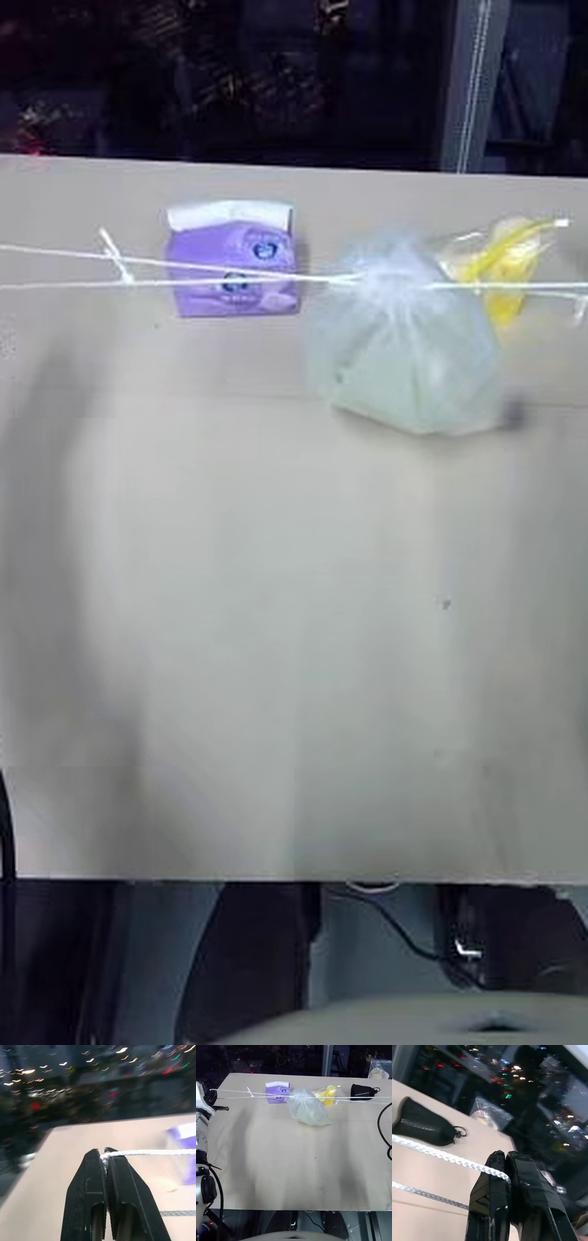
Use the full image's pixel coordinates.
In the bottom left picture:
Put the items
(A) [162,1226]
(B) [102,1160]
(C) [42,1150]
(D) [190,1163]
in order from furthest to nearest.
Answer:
(C) [42,1150], (D) [190,1163], (B) [102,1160], (A) [162,1226]

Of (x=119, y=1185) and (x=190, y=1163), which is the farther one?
(x=190, y=1163)

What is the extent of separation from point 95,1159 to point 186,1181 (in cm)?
24.7

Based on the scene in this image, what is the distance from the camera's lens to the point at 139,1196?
0.063 meters

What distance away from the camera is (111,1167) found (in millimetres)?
76

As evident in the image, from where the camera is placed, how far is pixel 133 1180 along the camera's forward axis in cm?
7.0

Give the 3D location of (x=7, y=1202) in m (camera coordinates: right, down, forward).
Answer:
(-0.171, 0.112, 0.289)

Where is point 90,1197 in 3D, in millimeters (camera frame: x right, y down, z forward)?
(-3, 21, 61)

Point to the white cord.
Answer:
(160, 1152)

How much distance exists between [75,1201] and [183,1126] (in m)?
0.277

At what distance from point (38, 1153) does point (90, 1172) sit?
39.1cm

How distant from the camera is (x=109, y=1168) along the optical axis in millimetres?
77

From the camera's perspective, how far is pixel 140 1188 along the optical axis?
0.219ft

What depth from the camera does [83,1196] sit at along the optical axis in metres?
0.062

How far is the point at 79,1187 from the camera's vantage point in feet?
0.216

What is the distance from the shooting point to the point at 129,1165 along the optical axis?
0.255ft

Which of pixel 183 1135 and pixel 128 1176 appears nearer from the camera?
pixel 128 1176

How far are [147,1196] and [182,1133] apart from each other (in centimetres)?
25.0
